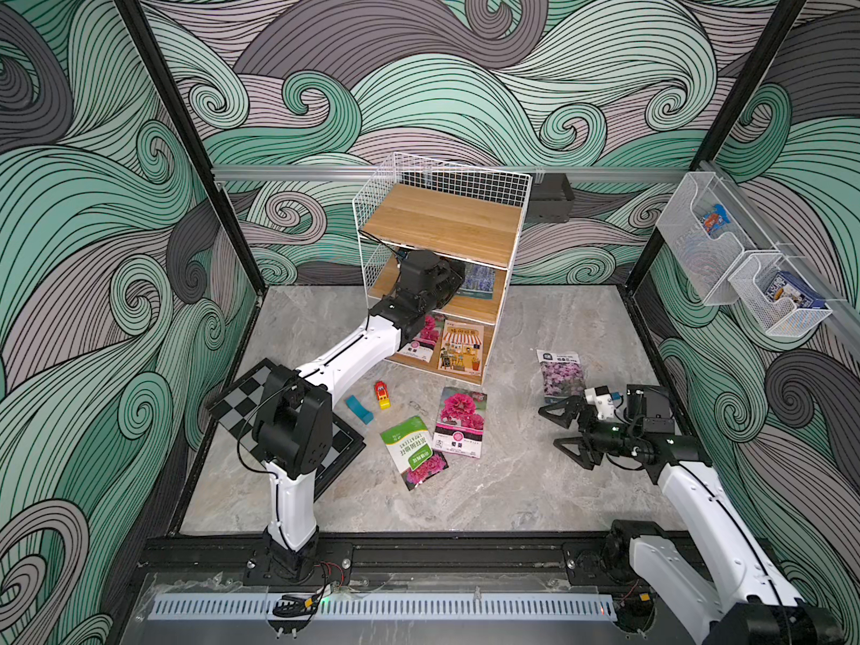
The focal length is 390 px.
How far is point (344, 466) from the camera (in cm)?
87.2
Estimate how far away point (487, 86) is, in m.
0.841
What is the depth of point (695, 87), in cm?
83.7
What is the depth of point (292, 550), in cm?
62.2
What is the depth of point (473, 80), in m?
0.828
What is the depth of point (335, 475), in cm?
85.9
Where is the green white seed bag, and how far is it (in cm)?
(418, 457), 88.1 cm
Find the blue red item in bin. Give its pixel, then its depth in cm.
(718, 217), 84.7 cm
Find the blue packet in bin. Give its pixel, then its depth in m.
(781, 284), 0.685 m
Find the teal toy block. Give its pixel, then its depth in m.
(351, 401), 0.968 m
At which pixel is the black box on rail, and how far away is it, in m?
(553, 198), 0.973 m
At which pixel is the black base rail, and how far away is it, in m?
(174, 560), 0.760 m
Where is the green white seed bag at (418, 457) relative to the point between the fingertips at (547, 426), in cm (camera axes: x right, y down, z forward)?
-26.5, 9.4, 8.6
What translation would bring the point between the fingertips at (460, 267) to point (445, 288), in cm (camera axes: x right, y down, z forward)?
-3.8, 5.4, -10.1
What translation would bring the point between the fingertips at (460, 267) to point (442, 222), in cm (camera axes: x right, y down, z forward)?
-4.3, -8.0, -8.0
